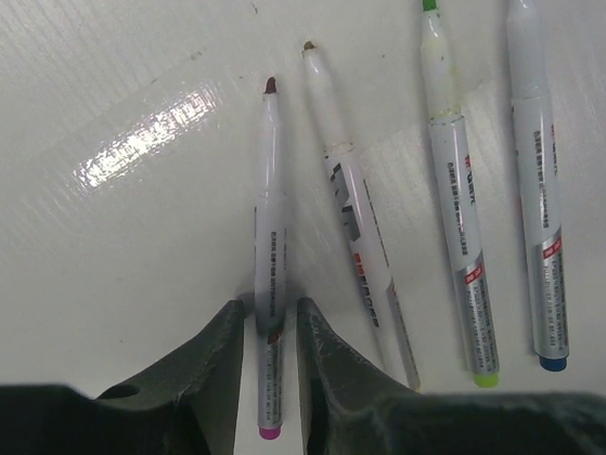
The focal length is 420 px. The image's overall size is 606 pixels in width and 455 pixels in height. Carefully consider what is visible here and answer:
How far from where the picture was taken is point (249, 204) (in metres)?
0.133

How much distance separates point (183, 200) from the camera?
13.3 centimetres

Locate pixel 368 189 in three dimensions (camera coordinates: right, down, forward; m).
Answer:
(0.020, -0.012, 0.132)

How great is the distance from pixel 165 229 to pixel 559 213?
124 mm

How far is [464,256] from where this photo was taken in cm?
13.4

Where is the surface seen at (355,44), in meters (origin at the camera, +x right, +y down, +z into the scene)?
(0.014, -0.050, 0.116)

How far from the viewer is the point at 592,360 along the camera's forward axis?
0.526 feet

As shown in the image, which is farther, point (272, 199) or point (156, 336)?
point (156, 336)

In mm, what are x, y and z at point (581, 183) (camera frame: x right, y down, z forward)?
(87, -14, 133)

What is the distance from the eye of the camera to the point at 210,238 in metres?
0.138

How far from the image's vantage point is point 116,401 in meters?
0.063

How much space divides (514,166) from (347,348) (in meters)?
0.079

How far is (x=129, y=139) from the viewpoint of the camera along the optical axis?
125 millimetres

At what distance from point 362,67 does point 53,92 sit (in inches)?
3.48

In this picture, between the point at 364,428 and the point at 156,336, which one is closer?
the point at 364,428

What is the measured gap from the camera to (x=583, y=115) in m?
0.125

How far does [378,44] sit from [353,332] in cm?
9.5

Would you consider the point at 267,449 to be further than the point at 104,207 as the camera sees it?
Yes

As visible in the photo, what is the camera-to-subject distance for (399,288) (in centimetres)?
14.6

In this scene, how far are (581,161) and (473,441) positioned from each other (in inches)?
4.97

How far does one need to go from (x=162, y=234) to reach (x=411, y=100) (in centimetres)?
8.8

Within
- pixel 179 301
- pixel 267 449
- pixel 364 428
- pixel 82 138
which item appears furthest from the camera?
pixel 267 449

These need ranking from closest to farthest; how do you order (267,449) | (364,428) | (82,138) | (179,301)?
(364,428) → (82,138) → (179,301) → (267,449)
